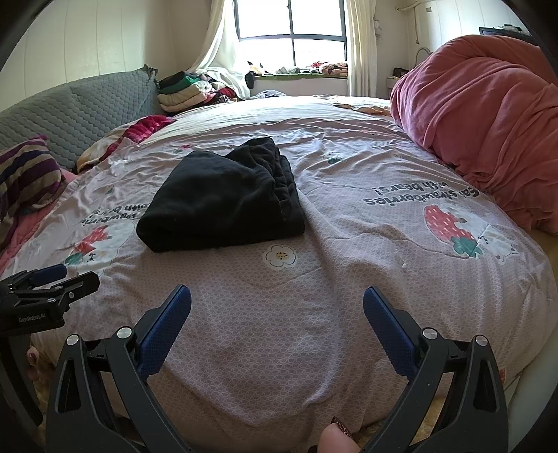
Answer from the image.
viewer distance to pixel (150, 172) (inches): 19.3
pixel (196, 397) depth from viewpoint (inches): 4.6
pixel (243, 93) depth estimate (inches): 87.0
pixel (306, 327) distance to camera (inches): 6.2
